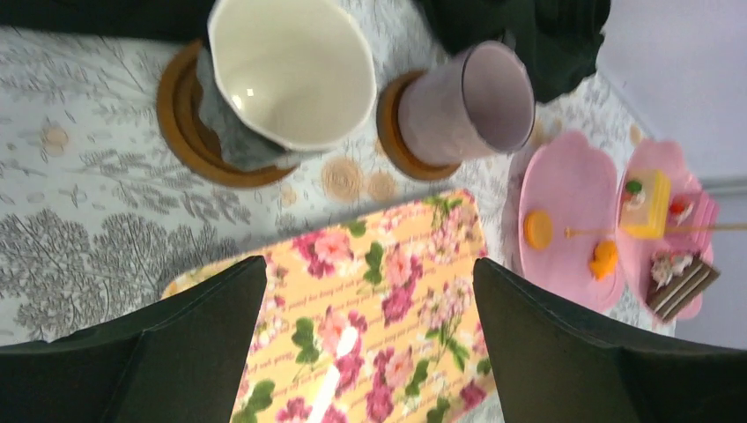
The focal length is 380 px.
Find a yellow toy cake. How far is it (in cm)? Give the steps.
Location: (647, 189)
Edges: (640, 238), (649, 170)
Apparent size = √((649 − 640)² + (238 − 170)²) = 69 px
True size ≈ 7.0 cm
Depth = focal length × true size / apparent size = 380 × 7.0 / 69 = 38.6 cm
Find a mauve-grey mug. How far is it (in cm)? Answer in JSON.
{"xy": [465, 112], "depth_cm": 27.5}
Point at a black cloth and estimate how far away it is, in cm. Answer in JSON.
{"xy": [553, 26], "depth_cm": 46.2}
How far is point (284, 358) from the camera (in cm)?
28.3
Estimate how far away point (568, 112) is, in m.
0.53
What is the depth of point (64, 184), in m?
0.22
